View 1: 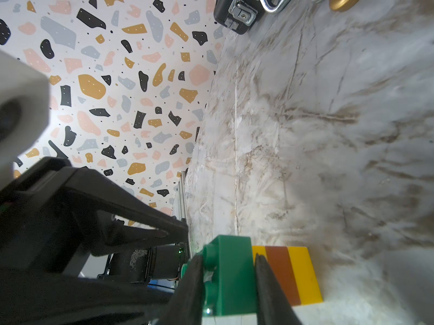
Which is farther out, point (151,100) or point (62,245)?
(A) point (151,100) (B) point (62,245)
(A)
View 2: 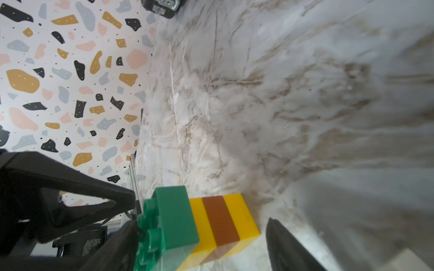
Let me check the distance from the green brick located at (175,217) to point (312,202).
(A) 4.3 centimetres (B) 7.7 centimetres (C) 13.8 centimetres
(B)
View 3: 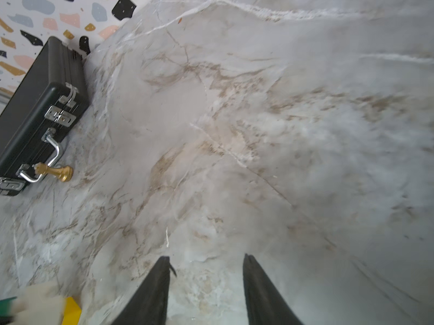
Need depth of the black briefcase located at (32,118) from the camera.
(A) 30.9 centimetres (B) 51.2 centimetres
(A)
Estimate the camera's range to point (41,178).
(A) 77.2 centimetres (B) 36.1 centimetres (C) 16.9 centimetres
(B)
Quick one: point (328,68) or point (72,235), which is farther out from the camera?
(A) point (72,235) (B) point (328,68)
(A)
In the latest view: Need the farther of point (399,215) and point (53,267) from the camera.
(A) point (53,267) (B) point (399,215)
(A)
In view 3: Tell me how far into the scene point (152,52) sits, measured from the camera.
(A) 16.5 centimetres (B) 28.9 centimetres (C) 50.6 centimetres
(B)
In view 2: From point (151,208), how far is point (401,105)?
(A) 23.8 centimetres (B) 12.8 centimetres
(B)
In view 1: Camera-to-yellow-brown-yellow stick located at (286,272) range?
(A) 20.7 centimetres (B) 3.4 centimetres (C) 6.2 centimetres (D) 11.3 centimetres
(D)
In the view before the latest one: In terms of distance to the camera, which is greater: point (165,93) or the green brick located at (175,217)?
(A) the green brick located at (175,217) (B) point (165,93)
(B)
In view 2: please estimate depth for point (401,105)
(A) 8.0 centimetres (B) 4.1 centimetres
(A)
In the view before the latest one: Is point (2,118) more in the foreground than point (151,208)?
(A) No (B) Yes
(A)
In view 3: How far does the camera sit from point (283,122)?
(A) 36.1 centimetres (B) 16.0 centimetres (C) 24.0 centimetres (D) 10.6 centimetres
(B)
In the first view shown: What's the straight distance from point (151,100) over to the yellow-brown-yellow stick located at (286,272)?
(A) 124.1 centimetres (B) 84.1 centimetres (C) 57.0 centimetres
(C)
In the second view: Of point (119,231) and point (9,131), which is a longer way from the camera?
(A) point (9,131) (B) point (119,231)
(A)
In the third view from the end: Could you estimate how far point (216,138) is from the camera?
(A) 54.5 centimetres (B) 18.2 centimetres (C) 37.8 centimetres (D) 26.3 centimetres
(C)
